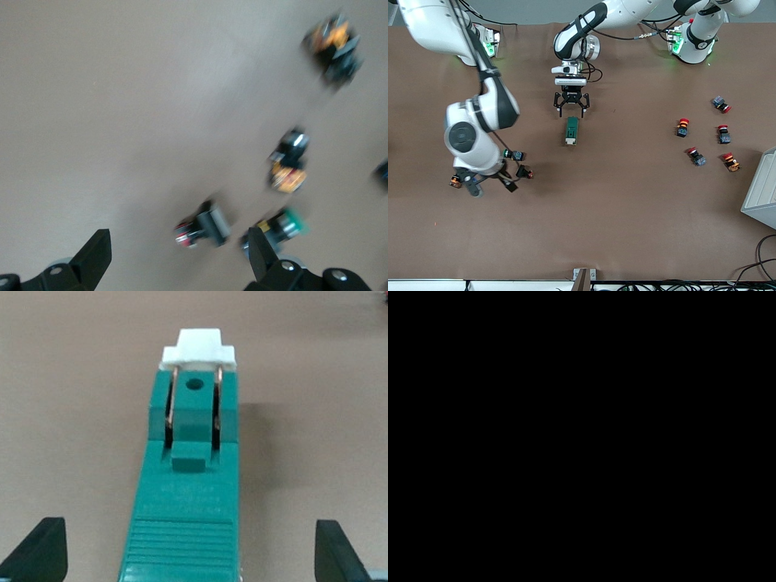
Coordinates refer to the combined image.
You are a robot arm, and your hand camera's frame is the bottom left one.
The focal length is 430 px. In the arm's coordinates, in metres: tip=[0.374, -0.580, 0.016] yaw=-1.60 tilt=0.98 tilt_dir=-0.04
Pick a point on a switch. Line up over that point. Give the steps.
Switch: at (187, 499)
Going straight down, the gripper lands at: (191, 543)
Error right in the picture ≈ -0.002 m
Error up in the picture ≈ 0.014 m
Picture right, in the arm's axes = (cos(yaw), sin(yaw)) = (cos(-1.60), sin(-1.60)) = (-0.029, -1.000)
Picture up, in the arm's axes = (-sin(yaw), cos(yaw)) = (1.000, -0.029)
Move = error right * picture right + error up * picture up = -0.002 * (-0.029, -1.000) + 0.014 * (1.000, -0.029) = (0.014, 0.002) m
Goal = tip + move = (0.374, -0.580) + (0.014, 0.002) = (0.388, -0.578) m
Length of the move = sqrt(0.014^2 + 0.002^2) = 0.014 m
Already lined up (within 0.02 m)? 0.014 < 0.02, so yes
